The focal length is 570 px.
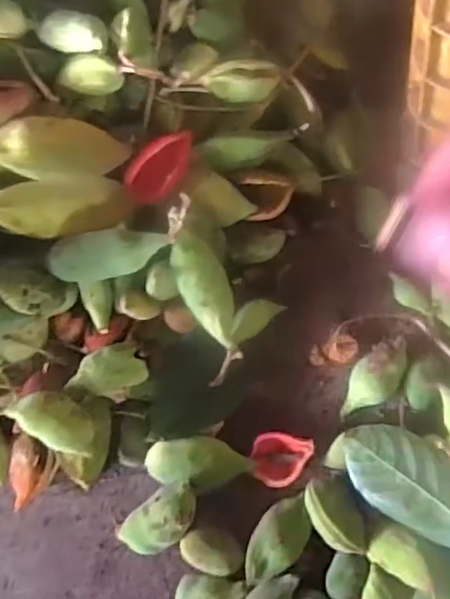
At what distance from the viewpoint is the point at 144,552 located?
0.469 m

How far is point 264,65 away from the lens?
0.472 metres

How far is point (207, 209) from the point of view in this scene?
475mm

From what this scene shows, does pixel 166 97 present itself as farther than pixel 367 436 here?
Yes

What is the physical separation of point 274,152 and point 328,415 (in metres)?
0.234

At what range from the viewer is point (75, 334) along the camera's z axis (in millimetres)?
483

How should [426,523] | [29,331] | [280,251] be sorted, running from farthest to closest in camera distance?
[280,251] → [29,331] → [426,523]

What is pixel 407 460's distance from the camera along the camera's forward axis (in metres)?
0.421

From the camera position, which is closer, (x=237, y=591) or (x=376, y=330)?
(x=237, y=591)

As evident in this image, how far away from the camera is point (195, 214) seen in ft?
1.540

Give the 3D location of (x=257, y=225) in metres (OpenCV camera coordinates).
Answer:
(0.030, -0.067, 0.502)

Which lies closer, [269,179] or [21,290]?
[21,290]

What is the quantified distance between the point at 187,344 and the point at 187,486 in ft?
0.365

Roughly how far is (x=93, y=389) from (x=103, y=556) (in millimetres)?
138

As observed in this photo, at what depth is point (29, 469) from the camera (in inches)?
19.46

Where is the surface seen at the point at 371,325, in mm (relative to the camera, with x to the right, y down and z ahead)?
(132, 22, 499)

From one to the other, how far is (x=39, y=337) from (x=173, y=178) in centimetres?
16.6

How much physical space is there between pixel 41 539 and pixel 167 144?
1.122 ft

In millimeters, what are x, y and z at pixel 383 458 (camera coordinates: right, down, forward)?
(120, 117, 426)

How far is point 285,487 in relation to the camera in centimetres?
47.3

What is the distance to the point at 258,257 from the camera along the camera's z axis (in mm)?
513

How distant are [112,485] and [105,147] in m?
0.280

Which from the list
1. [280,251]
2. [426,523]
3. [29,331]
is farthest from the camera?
[280,251]
